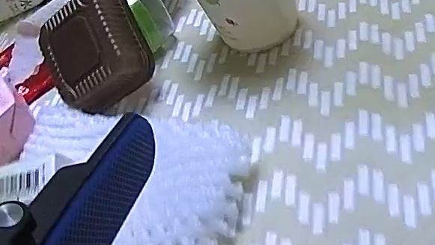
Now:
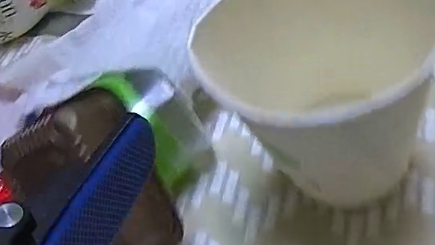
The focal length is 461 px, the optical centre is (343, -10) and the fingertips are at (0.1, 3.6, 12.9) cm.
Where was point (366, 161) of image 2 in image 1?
[263, 5]
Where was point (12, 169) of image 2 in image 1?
[48, 42]
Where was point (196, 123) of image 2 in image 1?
[165, 11]
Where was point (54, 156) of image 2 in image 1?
[80, 18]
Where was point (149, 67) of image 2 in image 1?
out of view
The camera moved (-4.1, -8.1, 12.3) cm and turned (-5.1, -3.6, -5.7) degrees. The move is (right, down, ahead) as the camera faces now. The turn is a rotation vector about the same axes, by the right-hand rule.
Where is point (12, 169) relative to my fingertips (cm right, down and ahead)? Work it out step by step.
Match in image 1: (48, 42)
Lens distortion: too large to triangulate
Depth by eye ~ 13.8 cm
Right of the camera ~ -13.2 cm
Down from the camera ~ 7.1 cm
Offset = (right, down, depth) - fingertips = (-13.2, 7.1, 13.8) - (0.1, 3.6, 12.9) = (-13.3, 3.5, 0.9) cm
If I closed now, would that point be between the fingertips? no
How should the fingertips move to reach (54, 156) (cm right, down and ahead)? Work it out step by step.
Match in image 1: (80, 18)
Lens distortion: too large to triangulate
Depth by eye ~ 13.4 cm
Right of the camera ~ -10.4 cm
Down from the camera ~ 6.0 cm
Offset = (right, down, depth) - fingertips = (-10.4, 6.0, 13.4) - (0.1, 3.6, 12.9) = (-10.5, 2.4, 0.5) cm
If I closed now, would that point be between the fingertips? no
